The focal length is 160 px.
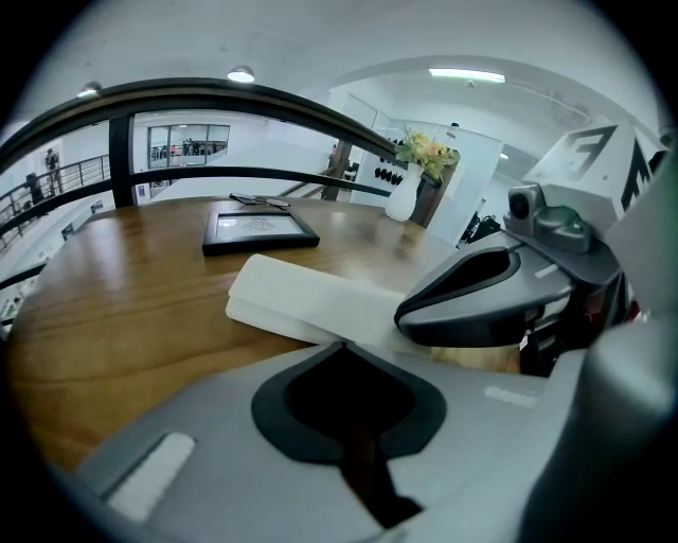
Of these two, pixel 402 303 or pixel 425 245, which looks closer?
pixel 402 303

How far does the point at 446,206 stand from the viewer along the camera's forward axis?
100.54 inches

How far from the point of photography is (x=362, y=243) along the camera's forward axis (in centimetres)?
29.4

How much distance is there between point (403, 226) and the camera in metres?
0.505

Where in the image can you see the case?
(308,298)

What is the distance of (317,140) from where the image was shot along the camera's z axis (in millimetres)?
2413

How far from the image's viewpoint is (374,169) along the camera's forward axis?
3.428m

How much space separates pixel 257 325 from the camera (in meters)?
0.106

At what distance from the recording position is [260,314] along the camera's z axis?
10.6 cm

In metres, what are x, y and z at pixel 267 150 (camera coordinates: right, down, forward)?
(-0.829, -1.328, 1.459)

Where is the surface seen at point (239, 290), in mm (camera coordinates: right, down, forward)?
(-74, 16, 105)

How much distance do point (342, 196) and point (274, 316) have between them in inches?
154.99

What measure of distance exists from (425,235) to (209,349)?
57.7cm

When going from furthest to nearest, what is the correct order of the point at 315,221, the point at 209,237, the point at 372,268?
the point at 315,221, the point at 372,268, the point at 209,237

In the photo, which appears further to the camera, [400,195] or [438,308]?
[400,195]

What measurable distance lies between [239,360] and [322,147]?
10.400 feet

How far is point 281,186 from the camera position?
1.796m

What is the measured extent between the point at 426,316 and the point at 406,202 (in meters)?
0.529
